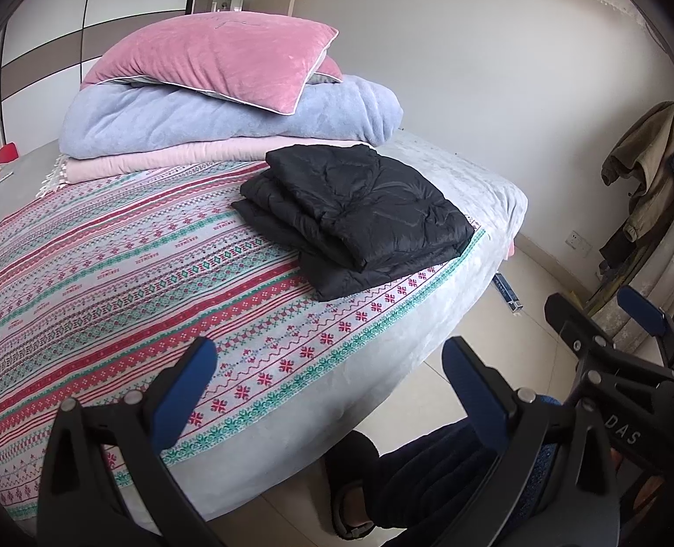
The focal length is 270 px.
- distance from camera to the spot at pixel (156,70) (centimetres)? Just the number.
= 37.5
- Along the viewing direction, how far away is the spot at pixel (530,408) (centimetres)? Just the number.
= 6.4
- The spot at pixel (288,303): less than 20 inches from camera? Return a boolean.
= true
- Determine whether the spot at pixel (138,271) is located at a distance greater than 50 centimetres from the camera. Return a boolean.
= false
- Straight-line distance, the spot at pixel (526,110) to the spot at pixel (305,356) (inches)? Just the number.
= 69.2
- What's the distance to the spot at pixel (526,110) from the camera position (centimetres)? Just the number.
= 108.8
